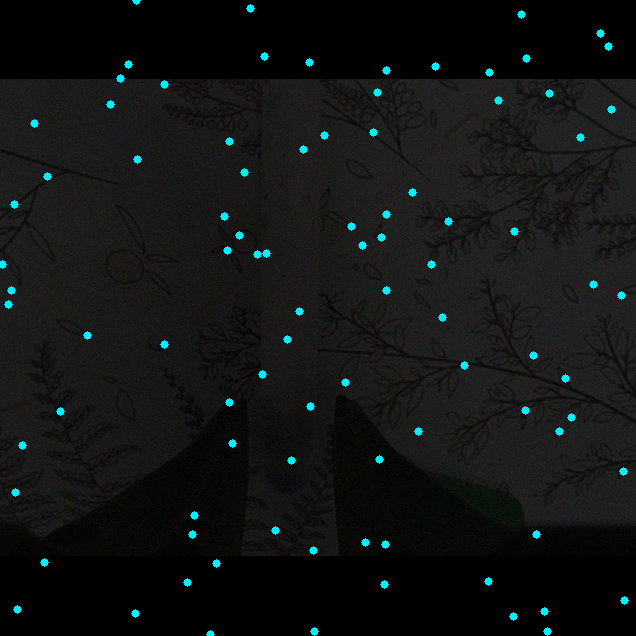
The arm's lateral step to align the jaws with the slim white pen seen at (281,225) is 0.2 centimetres to the left.
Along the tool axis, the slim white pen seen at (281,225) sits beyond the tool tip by 2.6 centimetres.
